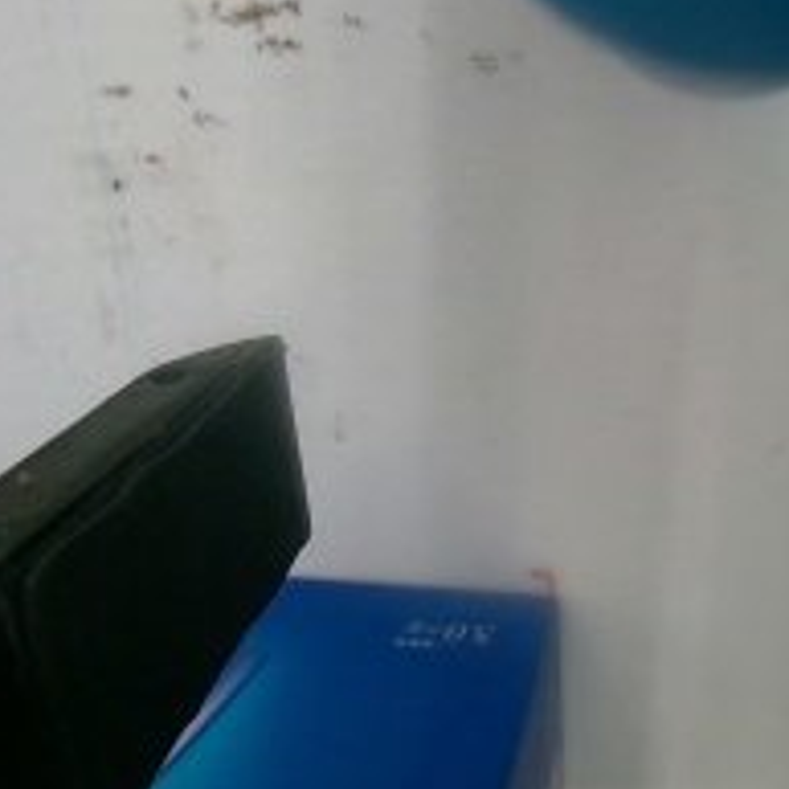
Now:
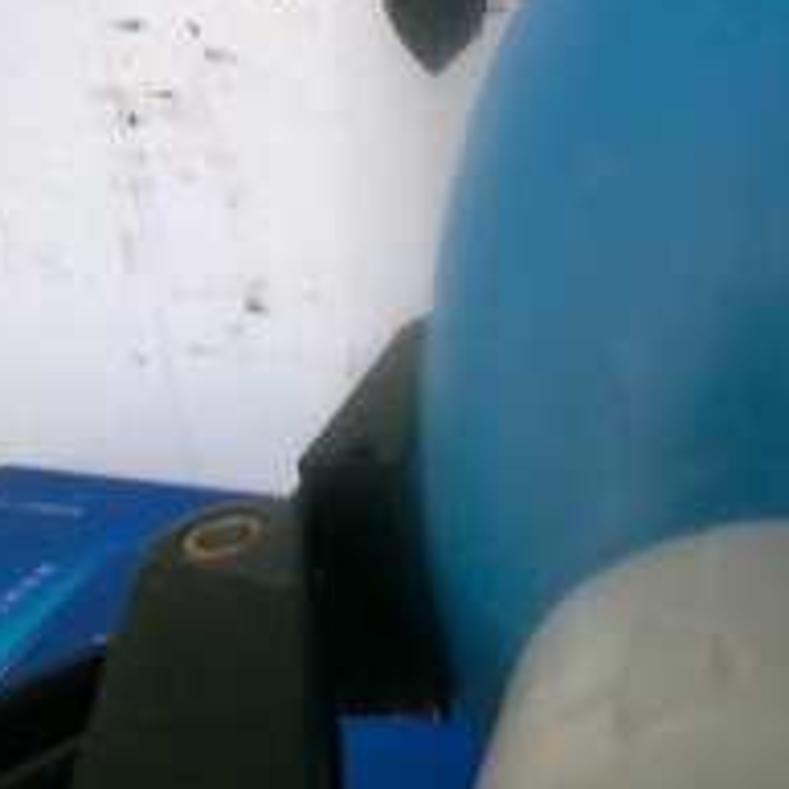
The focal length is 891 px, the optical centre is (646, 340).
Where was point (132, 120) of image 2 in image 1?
[117, 186]
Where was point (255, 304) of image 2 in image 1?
hidden
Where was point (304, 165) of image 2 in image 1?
[292, 227]
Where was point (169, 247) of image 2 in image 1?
[150, 314]
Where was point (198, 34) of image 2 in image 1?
[187, 99]
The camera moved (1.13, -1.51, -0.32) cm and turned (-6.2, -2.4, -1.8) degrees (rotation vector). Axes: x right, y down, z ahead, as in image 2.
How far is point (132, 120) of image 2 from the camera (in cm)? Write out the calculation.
In image 1: (117, 186)
Lens distortion: small
With the camera's turn undone = (117, 186) rotated by (6.2, 2.4, 1.8) degrees = (160, 73)
Shift in y = 73 - 120 = -47 px
Pixels from centre = 73 - 340 = -267 px
Depth = (focal length * move down - pixels from centre * move ahead) / shift = (891 * (-1.51) - (-267) * (-0.32)) / (-47) = (-1345.41 - 85.44) / (-47) = -1430.85 / (-47) = 30.4 cm
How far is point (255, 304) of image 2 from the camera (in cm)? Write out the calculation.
In image 1: hidden, so can't triangulate
Depth by eye ≈ 33.2 cm
